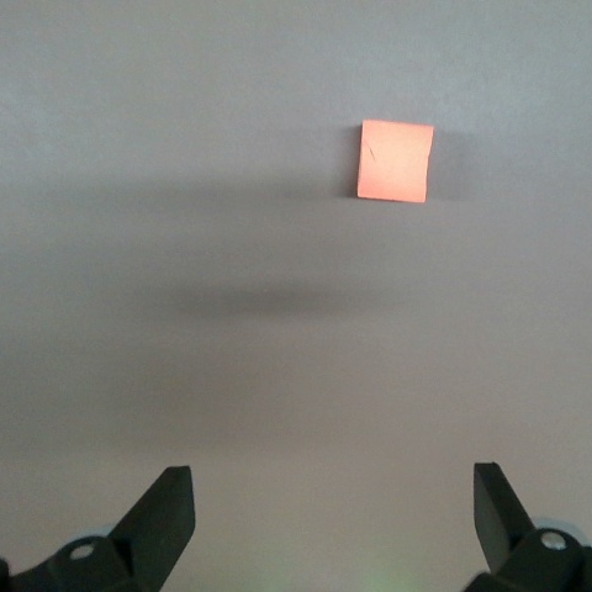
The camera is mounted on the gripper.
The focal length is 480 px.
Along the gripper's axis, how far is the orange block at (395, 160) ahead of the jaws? Still 26.8 cm.
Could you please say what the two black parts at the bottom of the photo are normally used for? Gripping and picking up objects
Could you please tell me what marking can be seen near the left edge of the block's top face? A small, thin dark line
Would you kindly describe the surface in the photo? A plain, smooth grey surface
